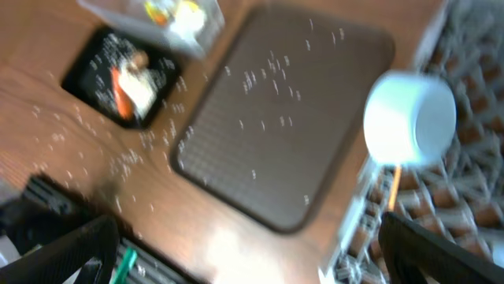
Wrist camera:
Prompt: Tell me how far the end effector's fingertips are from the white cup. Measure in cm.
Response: 25.1 centimeters

